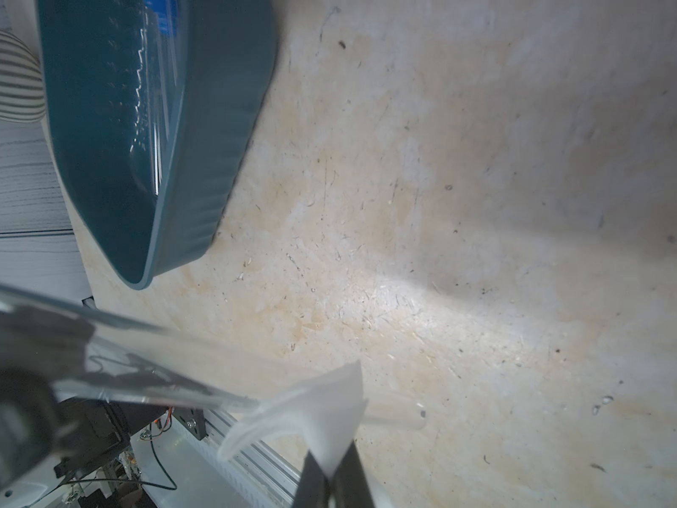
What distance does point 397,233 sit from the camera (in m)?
0.17

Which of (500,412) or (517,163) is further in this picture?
(500,412)

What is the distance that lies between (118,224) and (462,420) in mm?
319

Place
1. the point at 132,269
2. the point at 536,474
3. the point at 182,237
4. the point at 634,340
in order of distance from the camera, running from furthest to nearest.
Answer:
the point at 132,269 → the point at 182,237 → the point at 536,474 → the point at 634,340

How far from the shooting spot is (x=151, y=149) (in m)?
0.27

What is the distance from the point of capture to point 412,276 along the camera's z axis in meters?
0.17

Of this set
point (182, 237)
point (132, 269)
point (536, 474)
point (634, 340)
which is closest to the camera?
point (634, 340)

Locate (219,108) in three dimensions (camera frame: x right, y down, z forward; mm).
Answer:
(-68, -77, 165)

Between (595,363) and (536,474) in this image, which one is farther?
(536,474)

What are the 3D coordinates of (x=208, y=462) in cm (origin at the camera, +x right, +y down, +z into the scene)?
(-19.7, 29.3, 41.0)

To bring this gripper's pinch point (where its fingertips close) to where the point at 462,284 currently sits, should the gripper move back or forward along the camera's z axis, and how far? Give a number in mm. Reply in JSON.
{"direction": "forward", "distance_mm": 59}

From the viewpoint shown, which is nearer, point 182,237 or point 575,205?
point 575,205

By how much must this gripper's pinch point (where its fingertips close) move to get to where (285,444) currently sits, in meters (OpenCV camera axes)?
(-0.056, 0.133, 0.199)

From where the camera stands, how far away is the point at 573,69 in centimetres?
11.1

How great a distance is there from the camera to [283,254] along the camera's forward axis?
0.728ft

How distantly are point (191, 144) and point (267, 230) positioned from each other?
79 mm

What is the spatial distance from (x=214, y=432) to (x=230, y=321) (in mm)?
197

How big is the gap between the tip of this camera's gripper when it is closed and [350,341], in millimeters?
113

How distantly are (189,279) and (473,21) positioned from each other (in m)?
0.32

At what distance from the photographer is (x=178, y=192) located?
0.583ft

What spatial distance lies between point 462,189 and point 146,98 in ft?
0.88

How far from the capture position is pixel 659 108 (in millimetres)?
102

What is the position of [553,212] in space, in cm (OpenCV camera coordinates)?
(9.1, -1.6, 12.4)

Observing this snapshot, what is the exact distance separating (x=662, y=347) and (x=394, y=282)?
4.47 inches

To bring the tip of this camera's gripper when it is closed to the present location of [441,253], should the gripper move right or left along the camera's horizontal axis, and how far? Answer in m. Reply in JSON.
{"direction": "right", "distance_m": 0.056}

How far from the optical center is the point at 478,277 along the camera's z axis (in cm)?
14.6

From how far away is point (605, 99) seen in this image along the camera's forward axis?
0.355 feet
